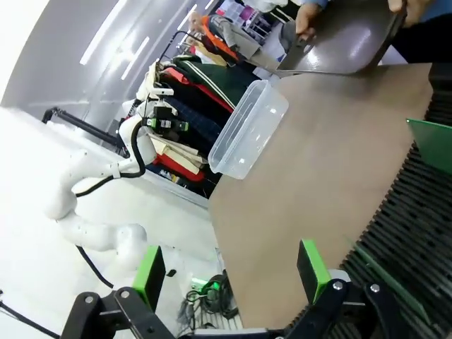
The true length of the box, not its pixel size, is 297 millimeters.
Comparing the box and the PCB, the more distant object is the box.
